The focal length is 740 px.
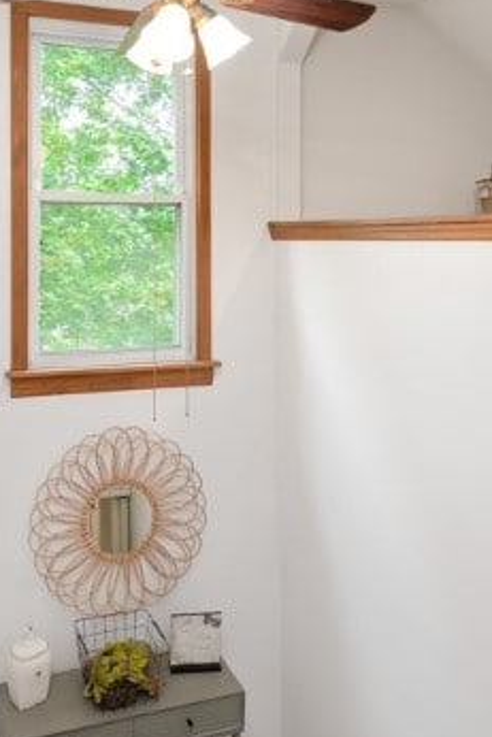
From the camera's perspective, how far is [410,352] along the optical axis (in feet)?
7.16

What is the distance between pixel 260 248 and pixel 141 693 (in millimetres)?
1541

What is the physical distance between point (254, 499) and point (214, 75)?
5.28 feet

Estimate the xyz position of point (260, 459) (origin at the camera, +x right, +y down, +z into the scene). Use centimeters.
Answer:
(4, 31, 296)

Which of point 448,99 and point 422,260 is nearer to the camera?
point 422,260

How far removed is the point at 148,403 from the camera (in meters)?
2.72

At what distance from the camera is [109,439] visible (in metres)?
2.67

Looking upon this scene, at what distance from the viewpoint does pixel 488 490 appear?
77.3 inches

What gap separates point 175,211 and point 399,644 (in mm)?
1547

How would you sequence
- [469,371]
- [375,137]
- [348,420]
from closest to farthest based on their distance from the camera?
[469,371]
[348,420]
[375,137]

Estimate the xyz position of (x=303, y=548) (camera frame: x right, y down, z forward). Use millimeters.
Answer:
(187, 609, 2870)

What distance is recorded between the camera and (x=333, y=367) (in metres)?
2.57

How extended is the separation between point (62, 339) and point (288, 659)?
1467 millimetres

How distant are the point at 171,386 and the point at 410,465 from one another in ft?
2.96

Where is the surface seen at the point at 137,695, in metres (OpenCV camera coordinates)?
(-0.36, 0.99, 2.54)

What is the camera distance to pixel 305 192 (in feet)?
9.59

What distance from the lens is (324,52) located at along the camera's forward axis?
284 centimetres

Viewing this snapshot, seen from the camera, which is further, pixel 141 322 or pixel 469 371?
pixel 141 322

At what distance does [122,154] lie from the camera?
8.43 ft

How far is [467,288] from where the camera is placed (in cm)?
194

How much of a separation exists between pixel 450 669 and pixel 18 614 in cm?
136

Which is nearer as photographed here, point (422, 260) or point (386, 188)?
point (422, 260)

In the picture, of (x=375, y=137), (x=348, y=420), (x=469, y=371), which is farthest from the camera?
(x=375, y=137)
